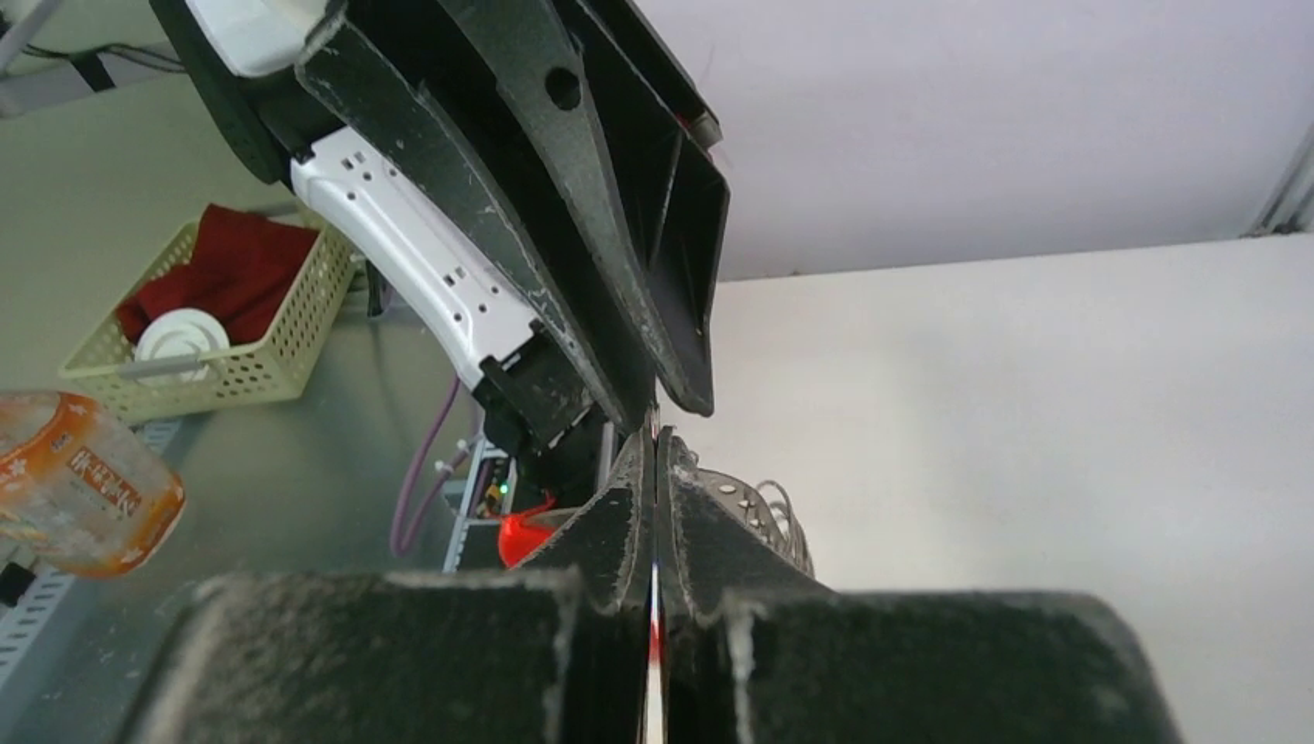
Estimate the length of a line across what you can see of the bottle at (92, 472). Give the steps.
Actual span: about 14.8 cm
Edge pixels: (92, 400), (92, 577)
Span in pixels = 577 - 400 = 177 px
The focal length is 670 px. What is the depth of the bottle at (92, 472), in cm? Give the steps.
Distance from the camera = focal length * actual span / span in pixels = 670 * 14.8 / 177 = 56.0 cm
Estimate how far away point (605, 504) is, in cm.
10.0
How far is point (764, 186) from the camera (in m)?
0.736
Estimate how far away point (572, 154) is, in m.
0.150
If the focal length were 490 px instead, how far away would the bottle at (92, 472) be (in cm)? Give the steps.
Distance from the camera = focal length * actual span / span in pixels = 490 * 14.8 / 177 = 41.0 cm
